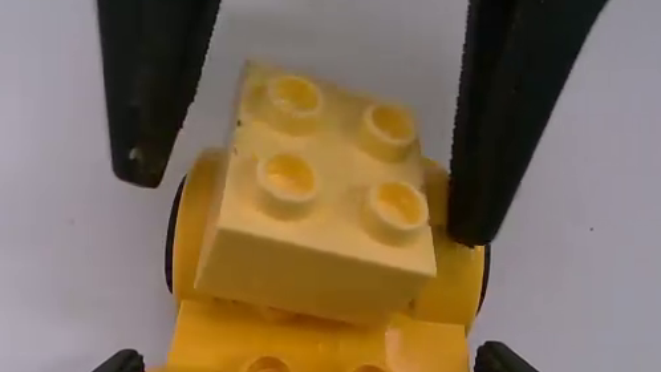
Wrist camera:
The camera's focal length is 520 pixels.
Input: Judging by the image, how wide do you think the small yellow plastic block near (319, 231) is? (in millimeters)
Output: My estimate is 31 mm.
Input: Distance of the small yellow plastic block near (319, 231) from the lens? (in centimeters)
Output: Estimated at 7.3 cm.
